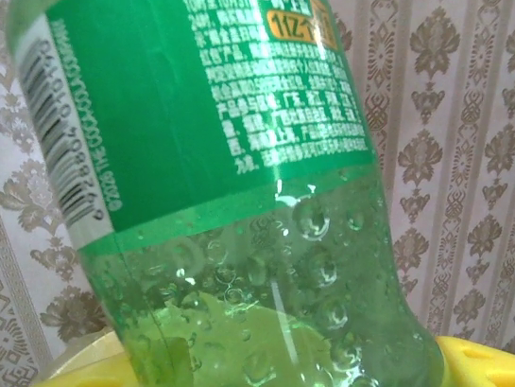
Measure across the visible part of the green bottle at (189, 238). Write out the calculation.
Actual span ≈ 6.0 cm
Endpoints: (86, 272), (379, 176)
Span in pixels = √((379 - 86)² + (272 - 176)²) = 308 px
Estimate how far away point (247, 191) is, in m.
0.060
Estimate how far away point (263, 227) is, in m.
0.061
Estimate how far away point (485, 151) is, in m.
0.509
